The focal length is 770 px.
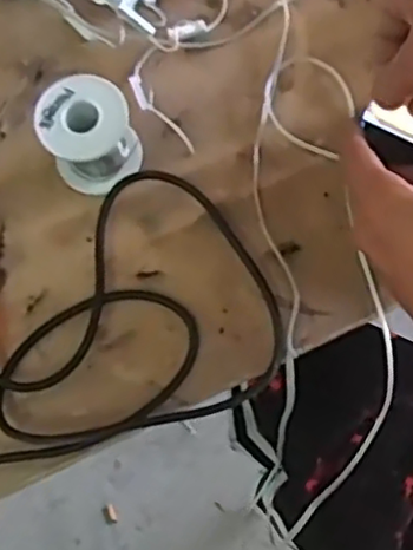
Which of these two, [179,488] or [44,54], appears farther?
[179,488]

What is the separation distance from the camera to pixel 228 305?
474 mm

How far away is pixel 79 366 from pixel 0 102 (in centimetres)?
18.8

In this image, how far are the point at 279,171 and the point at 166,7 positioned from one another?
0.471ft

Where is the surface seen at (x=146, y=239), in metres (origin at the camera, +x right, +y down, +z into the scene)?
(-0.037, -0.022, 0.491)

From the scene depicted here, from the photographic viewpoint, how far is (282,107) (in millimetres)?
511

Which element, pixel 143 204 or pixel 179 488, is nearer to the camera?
pixel 143 204

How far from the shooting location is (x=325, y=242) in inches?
18.99

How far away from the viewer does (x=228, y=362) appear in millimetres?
467

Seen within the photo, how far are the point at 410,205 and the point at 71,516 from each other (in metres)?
0.948

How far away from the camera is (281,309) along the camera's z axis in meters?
0.472

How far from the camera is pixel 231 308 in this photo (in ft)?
1.555

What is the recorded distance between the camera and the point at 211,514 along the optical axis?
1.188 metres

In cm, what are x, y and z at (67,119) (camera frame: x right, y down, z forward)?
(-8.0, -9.0, 45.9)

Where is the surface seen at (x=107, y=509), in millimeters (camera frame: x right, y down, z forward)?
(-152, 363, 1185)

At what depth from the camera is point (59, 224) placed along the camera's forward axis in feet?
1.632

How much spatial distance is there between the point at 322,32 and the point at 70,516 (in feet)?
2.945

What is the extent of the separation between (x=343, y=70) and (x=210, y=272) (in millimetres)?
161

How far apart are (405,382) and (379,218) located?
13.4 cm

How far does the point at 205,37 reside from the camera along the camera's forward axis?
52.2cm
